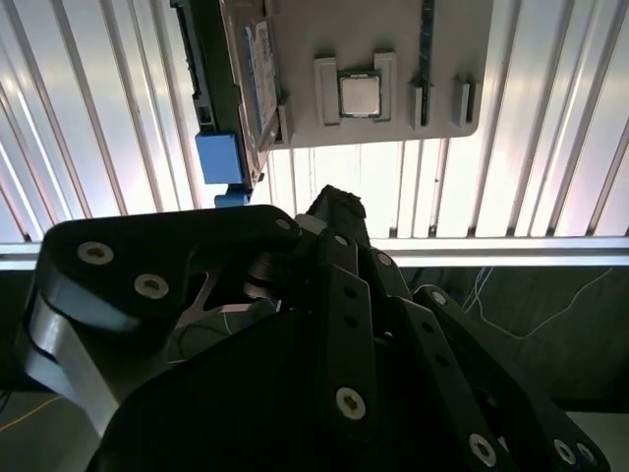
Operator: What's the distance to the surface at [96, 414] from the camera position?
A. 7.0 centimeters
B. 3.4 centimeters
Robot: A.
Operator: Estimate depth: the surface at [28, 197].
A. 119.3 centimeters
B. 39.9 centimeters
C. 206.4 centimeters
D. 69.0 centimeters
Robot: B.
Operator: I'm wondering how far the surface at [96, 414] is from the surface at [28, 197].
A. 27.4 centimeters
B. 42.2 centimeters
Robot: B.
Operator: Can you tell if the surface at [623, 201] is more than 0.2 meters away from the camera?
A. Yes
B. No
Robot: A.
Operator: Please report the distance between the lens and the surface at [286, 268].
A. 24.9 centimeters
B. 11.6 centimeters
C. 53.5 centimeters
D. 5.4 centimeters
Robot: B.
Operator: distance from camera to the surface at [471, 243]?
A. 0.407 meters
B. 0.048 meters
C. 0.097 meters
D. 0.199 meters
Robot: A.
